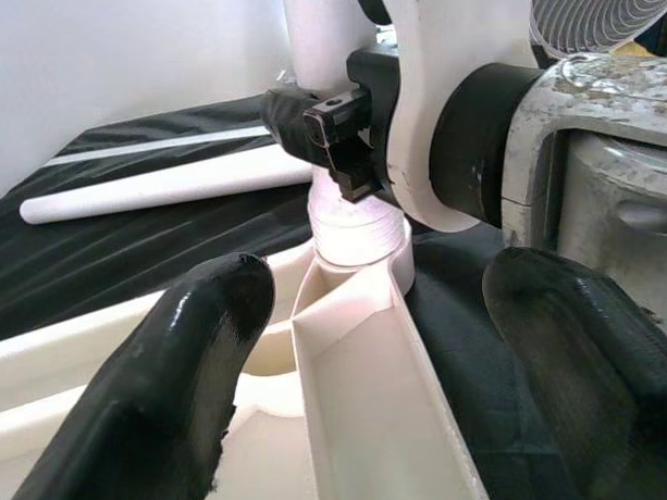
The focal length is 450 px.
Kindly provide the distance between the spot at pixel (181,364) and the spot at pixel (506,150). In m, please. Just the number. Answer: 0.082
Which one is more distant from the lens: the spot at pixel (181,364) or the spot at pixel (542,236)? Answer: spot at pixel (542,236)
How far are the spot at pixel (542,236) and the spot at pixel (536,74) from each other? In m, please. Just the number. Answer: 0.038
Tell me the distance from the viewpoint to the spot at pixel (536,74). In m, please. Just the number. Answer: 0.100
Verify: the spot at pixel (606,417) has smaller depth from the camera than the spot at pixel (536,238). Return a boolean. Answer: True
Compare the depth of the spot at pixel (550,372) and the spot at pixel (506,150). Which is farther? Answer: spot at pixel (506,150)
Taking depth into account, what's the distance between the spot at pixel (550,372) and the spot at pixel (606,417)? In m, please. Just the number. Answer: 0.012
